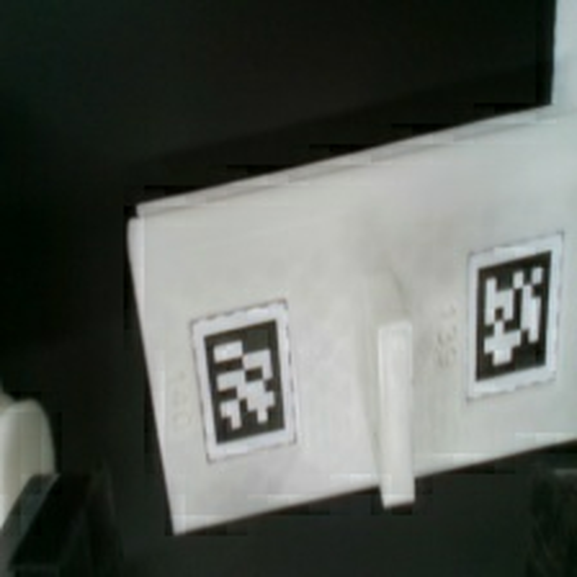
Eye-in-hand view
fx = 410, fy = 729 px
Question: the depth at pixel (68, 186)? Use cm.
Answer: 11.3 cm

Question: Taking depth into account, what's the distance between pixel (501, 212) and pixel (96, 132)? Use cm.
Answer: 10.8 cm

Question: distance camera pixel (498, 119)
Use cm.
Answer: 11.2 cm

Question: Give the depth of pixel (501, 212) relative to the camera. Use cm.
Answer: 10.6 cm

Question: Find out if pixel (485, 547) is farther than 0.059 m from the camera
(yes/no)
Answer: yes

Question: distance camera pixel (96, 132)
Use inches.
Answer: 4.4 in

